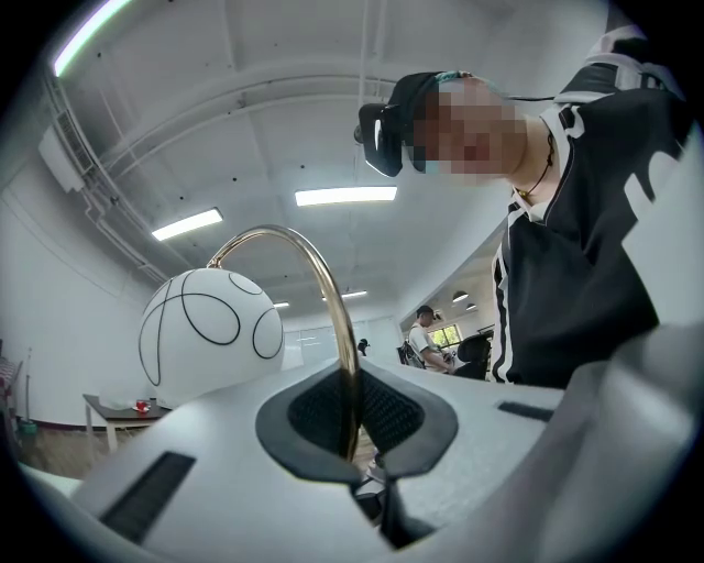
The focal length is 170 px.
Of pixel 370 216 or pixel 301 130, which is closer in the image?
pixel 301 130

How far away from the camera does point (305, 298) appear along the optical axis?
5.513 metres

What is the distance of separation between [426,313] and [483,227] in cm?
154.4

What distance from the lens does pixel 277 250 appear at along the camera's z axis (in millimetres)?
3550

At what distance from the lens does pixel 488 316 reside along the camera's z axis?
6262mm

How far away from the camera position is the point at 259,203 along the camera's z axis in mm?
2438

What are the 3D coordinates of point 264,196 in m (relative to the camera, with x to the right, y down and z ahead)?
(-1.394, -1.356, 2.341)

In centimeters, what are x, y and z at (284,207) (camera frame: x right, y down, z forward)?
(-115.5, -126.6, 263.5)

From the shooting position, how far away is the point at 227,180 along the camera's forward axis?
1912 mm

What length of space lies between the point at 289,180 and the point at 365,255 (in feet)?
8.802

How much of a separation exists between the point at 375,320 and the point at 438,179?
14.109 ft

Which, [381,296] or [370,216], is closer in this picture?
[370,216]

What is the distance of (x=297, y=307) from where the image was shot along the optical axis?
5373 mm

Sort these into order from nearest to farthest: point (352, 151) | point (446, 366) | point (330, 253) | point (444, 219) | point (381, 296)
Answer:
1. point (446, 366)
2. point (352, 151)
3. point (444, 219)
4. point (330, 253)
5. point (381, 296)

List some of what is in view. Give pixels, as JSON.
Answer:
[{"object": "table lamp", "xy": [209, 337]}]

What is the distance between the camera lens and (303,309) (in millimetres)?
5359

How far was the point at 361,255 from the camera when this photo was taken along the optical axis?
436.6cm

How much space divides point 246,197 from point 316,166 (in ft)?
4.017
